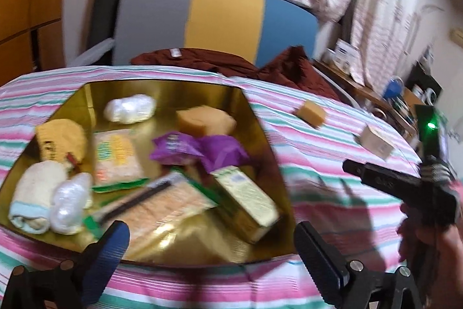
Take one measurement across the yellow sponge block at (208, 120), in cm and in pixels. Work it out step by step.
Real size ≈ 8.2 cm
Opposite edges: (176, 123), (233, 118)
Size in the image = sqrt((233 - 176)^2 + (123 - 118)^2) = 57 px
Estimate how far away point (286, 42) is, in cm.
90.7
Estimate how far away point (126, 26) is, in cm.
77.7
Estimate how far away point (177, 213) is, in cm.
16.2
